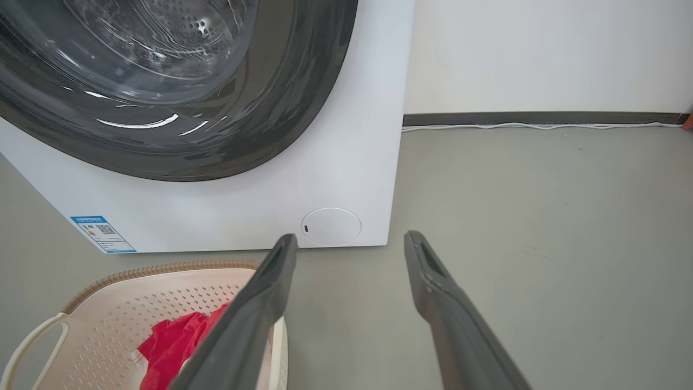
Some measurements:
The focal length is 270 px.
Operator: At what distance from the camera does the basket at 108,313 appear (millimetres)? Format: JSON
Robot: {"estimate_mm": 388}
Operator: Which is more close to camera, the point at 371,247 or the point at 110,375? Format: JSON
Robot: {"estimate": "point at 110,375"}
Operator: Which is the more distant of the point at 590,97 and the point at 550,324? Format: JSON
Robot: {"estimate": "point at 590,97"}
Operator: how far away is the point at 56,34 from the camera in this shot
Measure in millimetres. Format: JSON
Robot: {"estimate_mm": 304}
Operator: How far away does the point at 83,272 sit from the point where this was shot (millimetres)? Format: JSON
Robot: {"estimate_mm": 572}
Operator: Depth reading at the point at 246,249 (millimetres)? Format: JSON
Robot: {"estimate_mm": 582}
